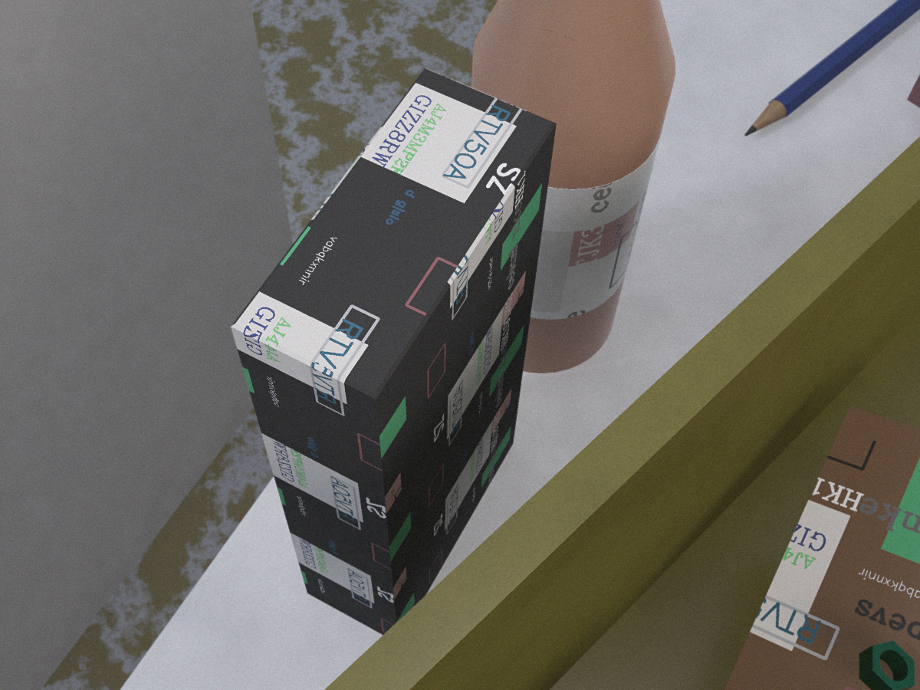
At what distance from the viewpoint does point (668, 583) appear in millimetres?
413

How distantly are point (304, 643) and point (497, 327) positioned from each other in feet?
0.48

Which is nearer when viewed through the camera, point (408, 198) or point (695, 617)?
point (408, 198)

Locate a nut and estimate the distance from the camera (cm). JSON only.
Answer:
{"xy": [895, 663], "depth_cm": 32.9}

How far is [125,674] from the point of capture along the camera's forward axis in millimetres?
1186

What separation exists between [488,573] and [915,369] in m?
0.28

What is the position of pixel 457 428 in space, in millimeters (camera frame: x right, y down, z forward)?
(-1, 23, 337)

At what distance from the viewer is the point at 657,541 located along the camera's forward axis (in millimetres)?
349

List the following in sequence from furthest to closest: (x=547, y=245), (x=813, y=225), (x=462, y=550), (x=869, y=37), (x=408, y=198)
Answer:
(x=869, y=37), (x=813, y=225), (x=462, y=550), (x=547, y=245), (x=408, y=198)

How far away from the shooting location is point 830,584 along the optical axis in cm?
34.9

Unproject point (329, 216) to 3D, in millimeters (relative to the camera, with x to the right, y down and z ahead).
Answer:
(-30, -29, 270)

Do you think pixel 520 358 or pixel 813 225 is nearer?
pixel 520 358

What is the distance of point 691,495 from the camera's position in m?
0.34

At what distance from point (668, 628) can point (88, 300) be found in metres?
0.65

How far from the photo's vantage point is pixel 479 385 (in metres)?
0.34

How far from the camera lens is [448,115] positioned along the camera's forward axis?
28.6 cm

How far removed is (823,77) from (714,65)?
0.05m

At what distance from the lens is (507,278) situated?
31.2 centimetres
